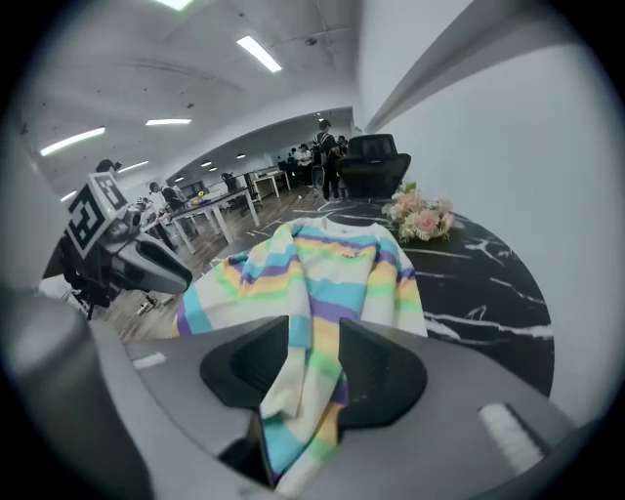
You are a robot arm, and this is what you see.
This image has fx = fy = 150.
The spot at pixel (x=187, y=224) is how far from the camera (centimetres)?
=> 282 centimetres
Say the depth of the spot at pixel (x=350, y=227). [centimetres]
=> 39 centimetres
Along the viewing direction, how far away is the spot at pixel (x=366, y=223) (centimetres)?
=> 41 centimetres
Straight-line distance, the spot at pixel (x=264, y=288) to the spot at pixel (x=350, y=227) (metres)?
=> 0.27 metres
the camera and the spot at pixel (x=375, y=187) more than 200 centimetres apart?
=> no
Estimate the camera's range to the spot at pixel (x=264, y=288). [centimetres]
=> 24 centimetres
